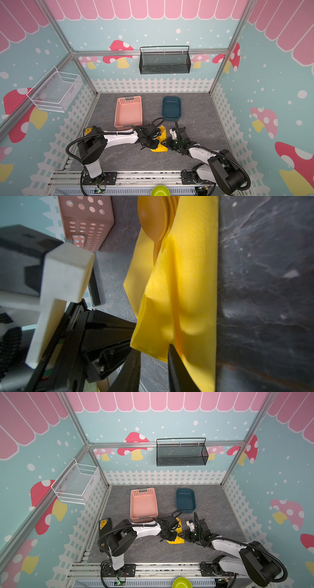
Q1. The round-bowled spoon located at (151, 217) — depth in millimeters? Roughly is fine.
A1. 110

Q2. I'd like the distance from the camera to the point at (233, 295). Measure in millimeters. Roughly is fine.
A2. 74

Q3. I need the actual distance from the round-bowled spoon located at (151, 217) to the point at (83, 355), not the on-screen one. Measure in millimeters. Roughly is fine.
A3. 138

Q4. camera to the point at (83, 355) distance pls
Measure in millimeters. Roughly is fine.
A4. 99

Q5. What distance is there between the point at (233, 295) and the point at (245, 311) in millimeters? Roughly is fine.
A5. 11

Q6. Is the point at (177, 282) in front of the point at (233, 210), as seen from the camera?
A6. no

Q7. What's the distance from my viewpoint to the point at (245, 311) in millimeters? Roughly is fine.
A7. 70

